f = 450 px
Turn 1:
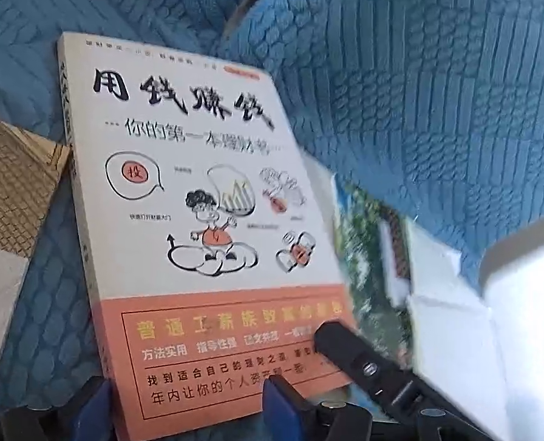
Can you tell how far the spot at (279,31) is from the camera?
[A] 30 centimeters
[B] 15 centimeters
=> A
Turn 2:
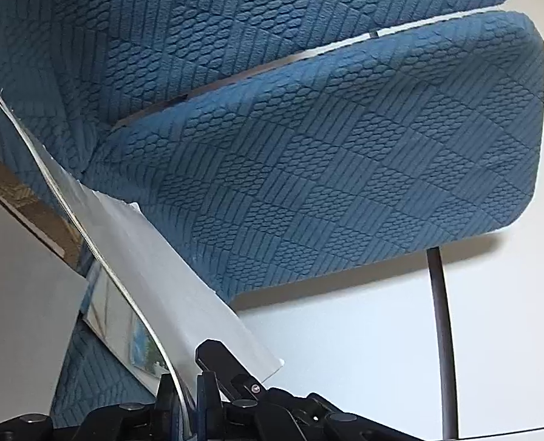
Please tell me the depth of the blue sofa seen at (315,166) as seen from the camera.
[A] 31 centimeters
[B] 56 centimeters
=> B
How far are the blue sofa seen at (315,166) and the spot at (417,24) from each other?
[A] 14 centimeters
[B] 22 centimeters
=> B
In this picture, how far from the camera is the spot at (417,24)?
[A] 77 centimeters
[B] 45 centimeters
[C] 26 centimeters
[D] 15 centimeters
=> B
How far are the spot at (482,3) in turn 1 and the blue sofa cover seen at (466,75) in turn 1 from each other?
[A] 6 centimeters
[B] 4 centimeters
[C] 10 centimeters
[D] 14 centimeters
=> A
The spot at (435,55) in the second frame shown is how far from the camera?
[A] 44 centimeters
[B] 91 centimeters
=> A
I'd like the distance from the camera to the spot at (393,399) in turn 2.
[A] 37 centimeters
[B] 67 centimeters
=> B
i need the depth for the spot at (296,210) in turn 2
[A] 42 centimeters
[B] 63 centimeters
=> B
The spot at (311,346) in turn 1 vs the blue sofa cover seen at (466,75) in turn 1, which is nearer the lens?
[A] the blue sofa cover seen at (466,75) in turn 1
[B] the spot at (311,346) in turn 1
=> B
